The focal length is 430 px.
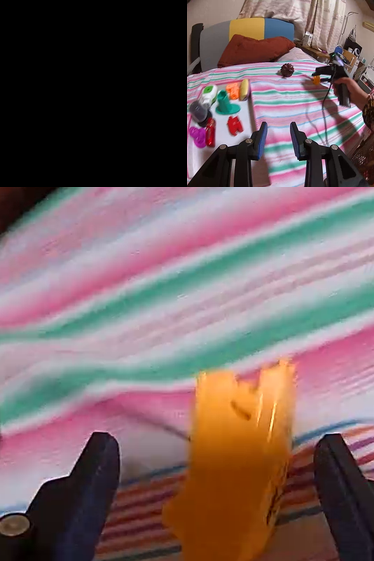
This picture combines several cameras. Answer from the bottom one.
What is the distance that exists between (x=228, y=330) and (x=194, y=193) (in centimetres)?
9.5

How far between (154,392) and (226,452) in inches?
2.21

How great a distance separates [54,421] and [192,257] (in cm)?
10.2

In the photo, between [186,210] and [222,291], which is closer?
[222,291]

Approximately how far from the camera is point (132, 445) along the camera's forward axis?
173 mm

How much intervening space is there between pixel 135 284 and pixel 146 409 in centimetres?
7.3

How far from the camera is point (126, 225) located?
0.236 metres

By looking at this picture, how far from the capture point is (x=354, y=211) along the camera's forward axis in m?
0.178

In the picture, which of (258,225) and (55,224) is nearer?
(258,225)

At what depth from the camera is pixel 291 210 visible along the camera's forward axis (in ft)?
0.632

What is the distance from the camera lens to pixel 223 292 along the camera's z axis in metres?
0.188

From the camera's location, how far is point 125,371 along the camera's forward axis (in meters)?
0.187

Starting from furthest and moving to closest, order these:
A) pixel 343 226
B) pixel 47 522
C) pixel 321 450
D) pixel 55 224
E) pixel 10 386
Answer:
pixel 55 224
pixel 10 386
pixel 343 226
pixel 321 450
pixel 47 522

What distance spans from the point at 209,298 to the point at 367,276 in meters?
0.070

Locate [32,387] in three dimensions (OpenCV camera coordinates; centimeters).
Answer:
(-7.5, 0.8, 19.9)

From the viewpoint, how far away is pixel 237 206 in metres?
0.208

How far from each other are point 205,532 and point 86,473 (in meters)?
0.042

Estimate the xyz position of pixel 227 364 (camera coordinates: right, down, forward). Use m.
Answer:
(0.016, -0.004, 0.172)

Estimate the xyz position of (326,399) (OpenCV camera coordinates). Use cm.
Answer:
(5.0, 1.0, 15.0)

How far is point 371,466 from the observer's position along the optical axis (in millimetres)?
123

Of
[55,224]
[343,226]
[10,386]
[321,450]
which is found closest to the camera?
[321,450]

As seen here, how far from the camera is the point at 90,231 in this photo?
248 millimetres
